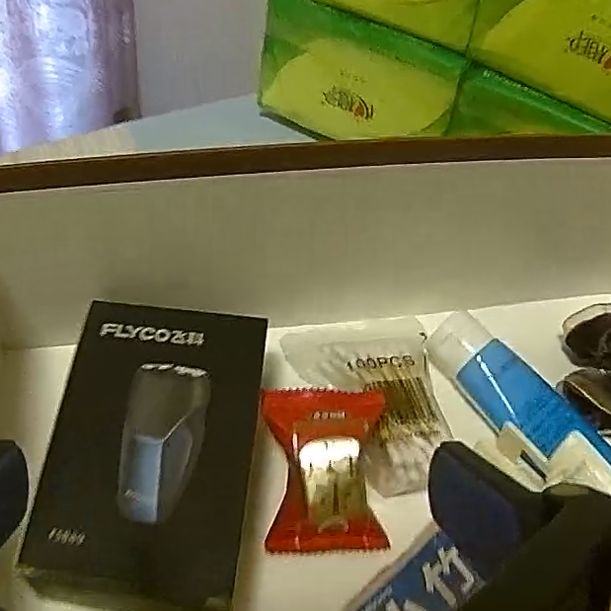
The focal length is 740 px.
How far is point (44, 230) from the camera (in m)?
0.282
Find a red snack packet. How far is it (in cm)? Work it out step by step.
Position in the image: (320, 427)
Edge pixels: (322, 389), (327, 551)
Size in pixels = sqrt((327 - 322)^2 + (551 - 389)^2) = 162 px
Physical size: about 6.5 cm
Distance from the camera = focal length * physical size / size in pixels = 740 * 6.5 / 162 = 29.7 cm
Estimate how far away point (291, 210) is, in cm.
28.9
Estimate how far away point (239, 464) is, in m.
0.260
